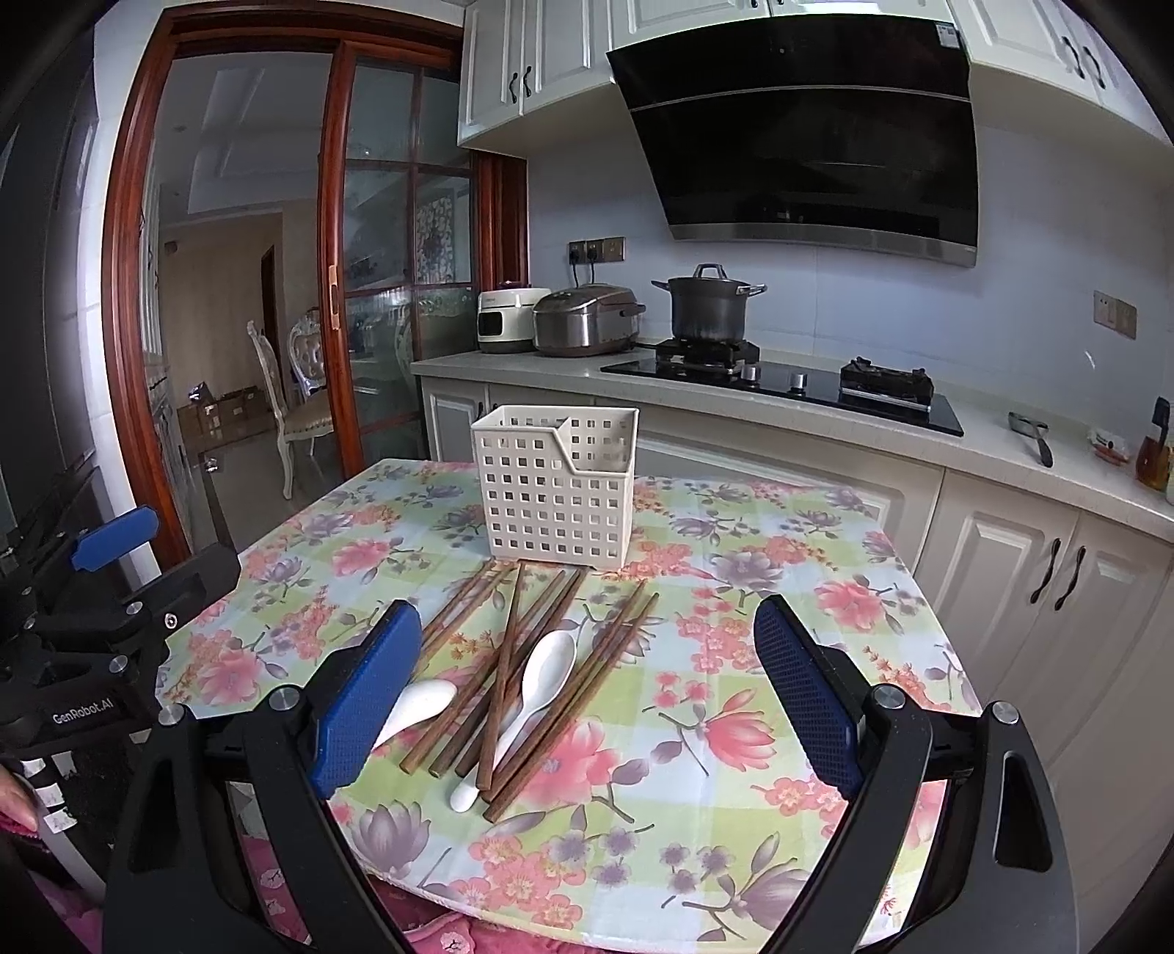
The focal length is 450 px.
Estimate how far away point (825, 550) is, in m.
0.470
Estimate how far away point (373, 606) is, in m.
0.389
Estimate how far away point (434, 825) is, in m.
0.197
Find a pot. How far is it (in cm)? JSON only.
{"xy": [706, 306], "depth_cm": 98.1}
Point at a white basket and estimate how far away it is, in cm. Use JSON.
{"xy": [556, 468], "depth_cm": 41.1}
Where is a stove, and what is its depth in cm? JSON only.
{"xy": [878, 392], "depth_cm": 79.4}
